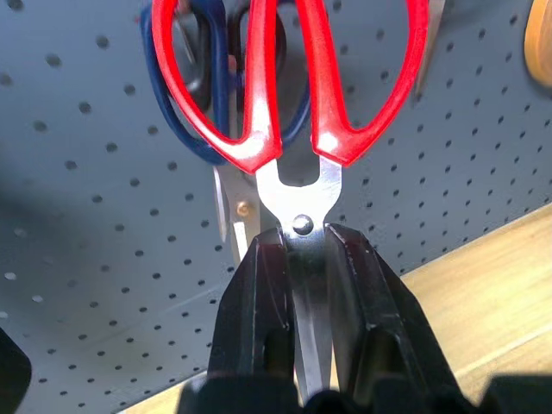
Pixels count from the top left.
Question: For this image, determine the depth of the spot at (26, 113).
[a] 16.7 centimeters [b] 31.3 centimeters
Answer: a

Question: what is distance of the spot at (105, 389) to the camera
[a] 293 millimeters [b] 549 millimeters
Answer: a

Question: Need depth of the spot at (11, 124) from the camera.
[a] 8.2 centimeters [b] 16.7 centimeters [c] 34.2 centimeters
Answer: b

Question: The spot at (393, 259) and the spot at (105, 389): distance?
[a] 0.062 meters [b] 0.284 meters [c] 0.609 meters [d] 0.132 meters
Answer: b

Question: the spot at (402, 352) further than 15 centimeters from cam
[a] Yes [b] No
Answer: b

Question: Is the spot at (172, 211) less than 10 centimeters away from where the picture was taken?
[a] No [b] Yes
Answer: a

